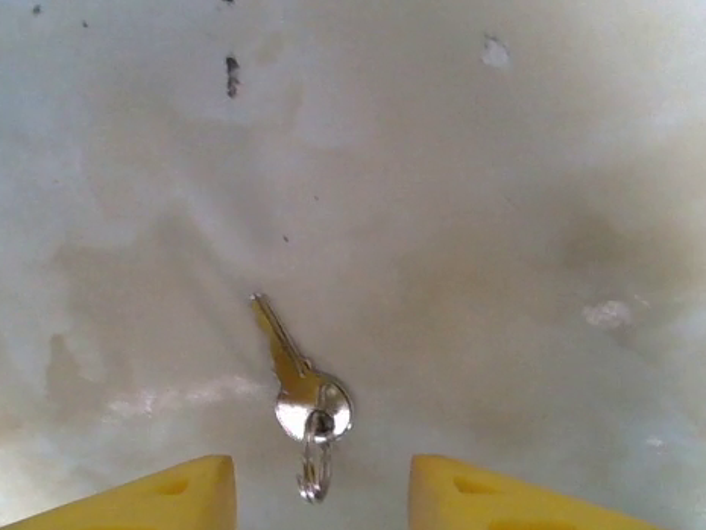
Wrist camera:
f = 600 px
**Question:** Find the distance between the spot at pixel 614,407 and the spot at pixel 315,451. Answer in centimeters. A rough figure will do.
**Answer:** I'd say 5 cm.

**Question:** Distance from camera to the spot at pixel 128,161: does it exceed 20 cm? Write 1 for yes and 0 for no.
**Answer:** 0

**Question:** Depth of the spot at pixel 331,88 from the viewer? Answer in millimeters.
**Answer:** Around 92 mm.

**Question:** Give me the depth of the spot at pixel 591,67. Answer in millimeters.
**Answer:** 87 mm.

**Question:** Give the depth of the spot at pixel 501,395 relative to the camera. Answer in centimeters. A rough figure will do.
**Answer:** About 11 cm.

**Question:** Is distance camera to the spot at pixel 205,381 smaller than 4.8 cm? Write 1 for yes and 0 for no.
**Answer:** 0

